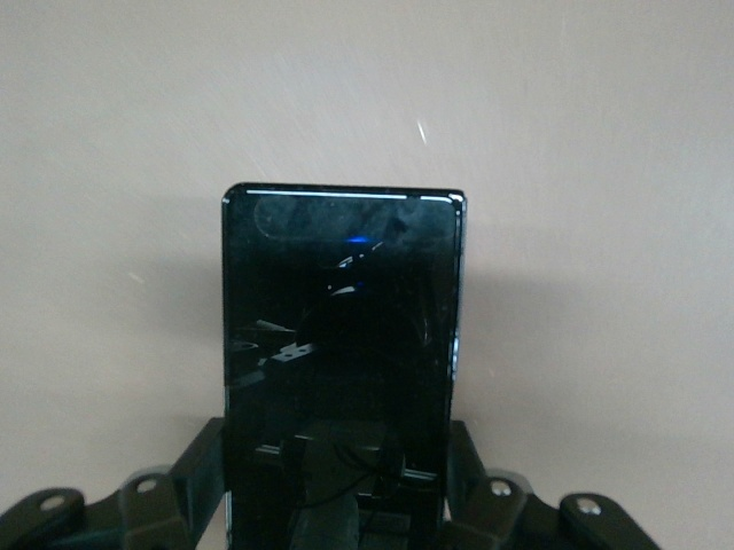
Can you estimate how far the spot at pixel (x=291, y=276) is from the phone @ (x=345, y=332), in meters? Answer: 0.023 m
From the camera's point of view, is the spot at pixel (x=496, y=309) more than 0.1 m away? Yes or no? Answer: Yes
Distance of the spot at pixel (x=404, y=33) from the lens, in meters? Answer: 0.160 m
